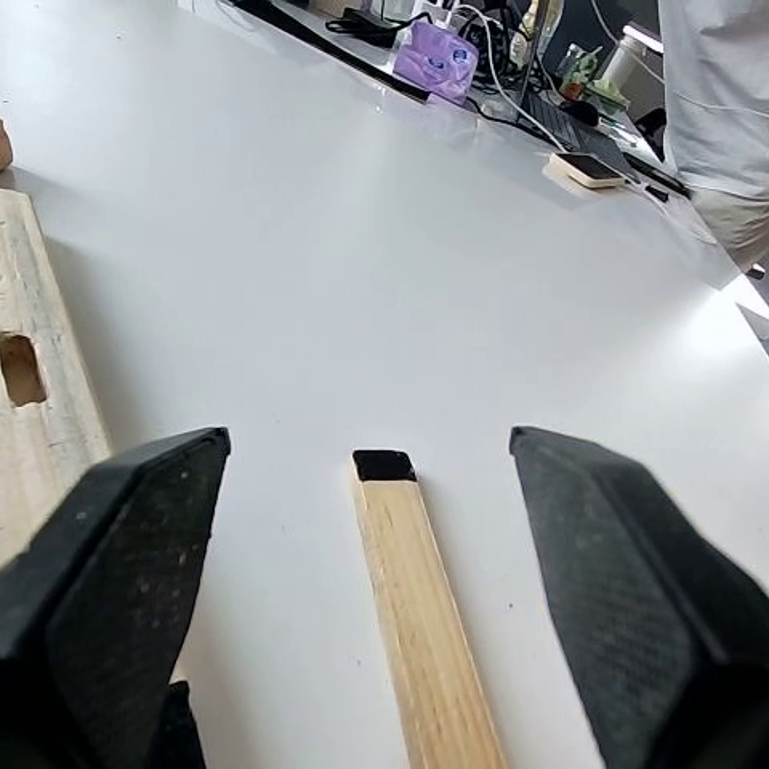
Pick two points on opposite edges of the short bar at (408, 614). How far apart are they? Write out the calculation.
True span ≈ 2.3 cm
Opposite edges: (379, 622), (455, 603)
Span in pixels = √((455 - 379)² + (622 - 603)²) = 78 px
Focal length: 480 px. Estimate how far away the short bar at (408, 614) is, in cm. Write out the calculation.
Distance = focal length × true span / span in pixels = 480 × 2.3 / 78 = 14.2 cm
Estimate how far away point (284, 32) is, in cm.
56.3
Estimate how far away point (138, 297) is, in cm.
19.4
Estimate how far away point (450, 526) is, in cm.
17.4
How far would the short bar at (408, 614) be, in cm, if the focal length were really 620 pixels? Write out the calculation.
Distance = focal length × true span / span in pixels = 620 × 2.3 / 78 = 18.3 cm
